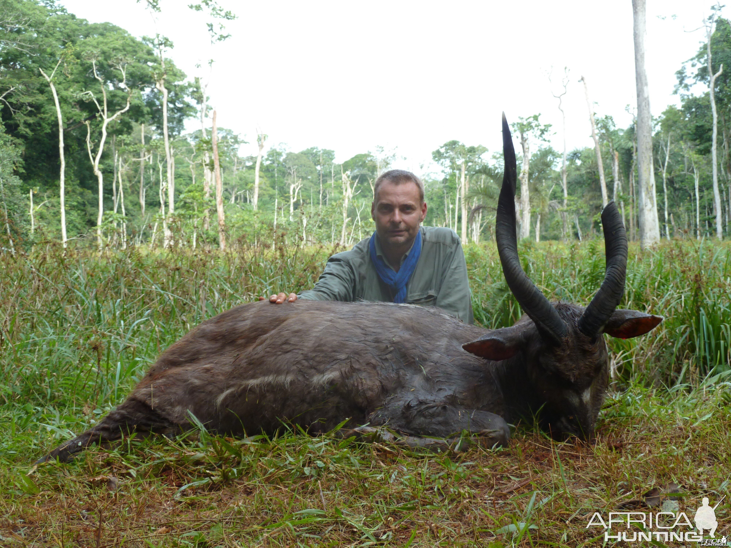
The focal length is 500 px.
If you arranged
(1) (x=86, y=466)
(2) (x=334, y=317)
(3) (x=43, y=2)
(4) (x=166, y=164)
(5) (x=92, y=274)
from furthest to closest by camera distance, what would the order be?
(4) (x=166, y=164)
(3) (x=43, y=2)
(5) (x=92, y=274)
(2) (x=334, y=317)
(1) (x=86, y=466)

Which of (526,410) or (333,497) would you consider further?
(526,410)

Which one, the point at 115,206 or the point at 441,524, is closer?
the point at 441,524

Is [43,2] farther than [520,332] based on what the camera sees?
Yes

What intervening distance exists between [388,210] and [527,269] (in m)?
2.37

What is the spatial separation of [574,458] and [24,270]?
544 centimetres

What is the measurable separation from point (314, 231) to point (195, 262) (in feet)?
55.5

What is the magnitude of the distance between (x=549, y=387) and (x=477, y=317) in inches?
110

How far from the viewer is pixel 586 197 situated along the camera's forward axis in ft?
185

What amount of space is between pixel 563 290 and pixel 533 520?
4019 mm

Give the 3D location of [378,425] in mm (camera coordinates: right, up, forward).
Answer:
(77, -869, 2877)

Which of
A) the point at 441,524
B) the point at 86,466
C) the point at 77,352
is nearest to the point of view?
the point at 441,524

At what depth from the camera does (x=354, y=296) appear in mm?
4672

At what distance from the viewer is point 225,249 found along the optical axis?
6.98 m

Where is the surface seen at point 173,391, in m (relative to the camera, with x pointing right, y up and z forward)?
(-1.13, -0.69, 2.95)

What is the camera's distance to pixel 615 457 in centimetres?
260

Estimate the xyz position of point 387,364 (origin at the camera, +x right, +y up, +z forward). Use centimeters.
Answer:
(13, -54, 300)

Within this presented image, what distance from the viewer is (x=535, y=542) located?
6.25 ft

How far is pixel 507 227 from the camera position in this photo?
286cm

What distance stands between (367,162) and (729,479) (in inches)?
2993

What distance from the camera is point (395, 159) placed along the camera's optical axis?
75.4 m

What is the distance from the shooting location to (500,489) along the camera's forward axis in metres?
2.34

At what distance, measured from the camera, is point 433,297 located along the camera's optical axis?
4.48m
